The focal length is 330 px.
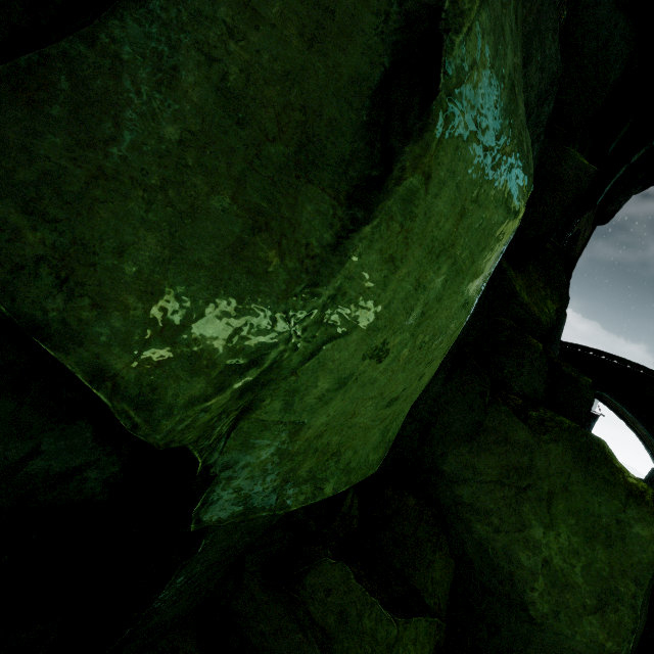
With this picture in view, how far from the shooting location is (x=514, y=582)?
4.11m

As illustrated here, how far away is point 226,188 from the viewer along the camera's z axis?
3.77 feet

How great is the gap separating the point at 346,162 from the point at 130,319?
3.37 feet

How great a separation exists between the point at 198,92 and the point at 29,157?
0.54 metres

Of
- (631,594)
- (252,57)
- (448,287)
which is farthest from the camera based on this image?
(631,594)

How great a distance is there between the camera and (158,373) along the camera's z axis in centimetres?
112

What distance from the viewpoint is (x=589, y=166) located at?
19.7ft

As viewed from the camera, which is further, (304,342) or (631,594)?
(631,594)

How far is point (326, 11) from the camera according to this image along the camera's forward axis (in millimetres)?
1271

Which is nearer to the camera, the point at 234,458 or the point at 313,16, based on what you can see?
the point at 313,16

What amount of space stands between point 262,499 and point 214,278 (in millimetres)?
1578

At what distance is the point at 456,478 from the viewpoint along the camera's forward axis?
15.5 feet

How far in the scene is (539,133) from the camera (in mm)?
4641

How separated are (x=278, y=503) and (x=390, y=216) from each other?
6.36 feet

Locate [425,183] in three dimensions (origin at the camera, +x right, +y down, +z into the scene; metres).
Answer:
(0.43, -0.62, 1.42)

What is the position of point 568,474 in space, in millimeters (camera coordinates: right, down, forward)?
(3369, 2058, 4559)

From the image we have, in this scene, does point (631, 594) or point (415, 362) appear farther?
point (631, 594)

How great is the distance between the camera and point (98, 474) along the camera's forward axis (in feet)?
6.64

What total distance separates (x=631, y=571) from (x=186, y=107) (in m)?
6.59

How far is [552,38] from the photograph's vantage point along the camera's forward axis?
3684mm

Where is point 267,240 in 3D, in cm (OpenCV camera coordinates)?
(-23, -33, 124)

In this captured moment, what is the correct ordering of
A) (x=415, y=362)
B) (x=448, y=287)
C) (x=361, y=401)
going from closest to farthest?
(x=448, y=287), (x=361, y=401), (x=415, y=362)

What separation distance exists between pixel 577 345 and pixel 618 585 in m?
23.7
